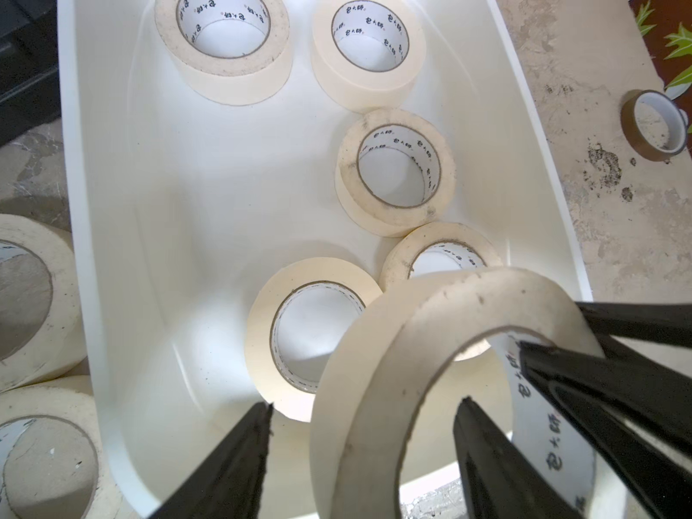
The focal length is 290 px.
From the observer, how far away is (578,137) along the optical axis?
350 millimetres

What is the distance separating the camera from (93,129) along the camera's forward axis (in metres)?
0.193

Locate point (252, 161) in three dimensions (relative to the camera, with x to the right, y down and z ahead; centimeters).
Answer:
(-8.9, -8.8, 28.7)

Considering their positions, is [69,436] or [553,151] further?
[553,151]

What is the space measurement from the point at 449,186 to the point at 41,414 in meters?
0.340

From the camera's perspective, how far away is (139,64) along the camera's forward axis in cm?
25.8

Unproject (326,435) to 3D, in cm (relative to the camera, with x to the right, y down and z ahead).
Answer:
(-0.5, 4.7, 8.4)

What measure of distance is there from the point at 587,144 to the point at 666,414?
410mm

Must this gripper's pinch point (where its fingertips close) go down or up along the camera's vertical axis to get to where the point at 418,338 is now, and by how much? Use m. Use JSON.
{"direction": "up", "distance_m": 0.028}

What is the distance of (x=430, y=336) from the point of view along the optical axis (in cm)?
8.3

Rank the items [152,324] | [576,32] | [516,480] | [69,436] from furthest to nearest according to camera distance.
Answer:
[576,32], [69,436], [152,324], [516,480]

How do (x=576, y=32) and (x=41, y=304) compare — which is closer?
(x=41, y=304)

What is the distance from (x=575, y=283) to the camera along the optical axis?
0.212 meters

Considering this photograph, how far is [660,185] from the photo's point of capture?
1.160 ft

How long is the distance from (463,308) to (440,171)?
0.698 ft

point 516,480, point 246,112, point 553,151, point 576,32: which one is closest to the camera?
point 516,480

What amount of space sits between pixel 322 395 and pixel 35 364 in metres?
0.227

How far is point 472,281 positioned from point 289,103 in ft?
0.930

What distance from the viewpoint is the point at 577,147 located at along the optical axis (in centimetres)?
34.7

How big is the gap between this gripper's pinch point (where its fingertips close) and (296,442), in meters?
0.169

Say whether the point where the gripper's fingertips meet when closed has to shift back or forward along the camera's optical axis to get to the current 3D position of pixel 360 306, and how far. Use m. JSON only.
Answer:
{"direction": "forward", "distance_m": 0.155}

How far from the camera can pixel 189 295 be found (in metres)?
0.253

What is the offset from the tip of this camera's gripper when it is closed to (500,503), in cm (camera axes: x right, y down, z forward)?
(2.9, 0.5, -2.8)

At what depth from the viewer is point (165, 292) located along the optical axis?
230mm

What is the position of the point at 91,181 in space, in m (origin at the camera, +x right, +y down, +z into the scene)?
(-0.148, -0.043, 0.182)

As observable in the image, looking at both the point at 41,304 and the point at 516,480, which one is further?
the point at 41,304

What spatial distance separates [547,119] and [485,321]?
0.385 meters
